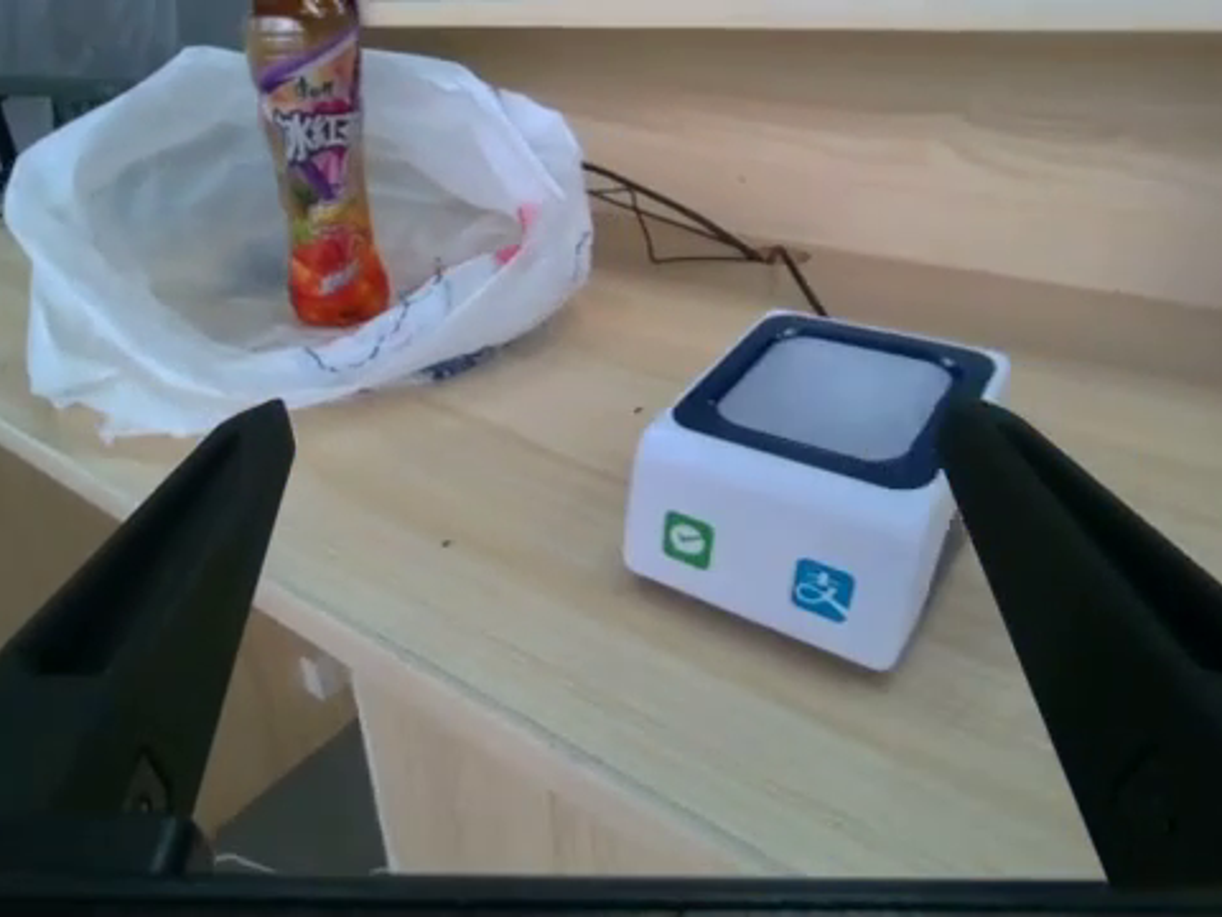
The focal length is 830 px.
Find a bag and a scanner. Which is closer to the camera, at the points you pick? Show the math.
Bag: pixel (131, 332), depth ≈ 43.5 cm
Scanner: pixel (805, 523), depth ≈ 26.3 cm
Compare the depths: 26.3 < 43.5
Answer: scanner
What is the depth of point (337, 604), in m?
0.314
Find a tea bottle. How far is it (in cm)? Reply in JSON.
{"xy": [322, 179], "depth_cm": 50.0}
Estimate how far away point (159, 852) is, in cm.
6.0
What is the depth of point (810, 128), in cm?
62.2
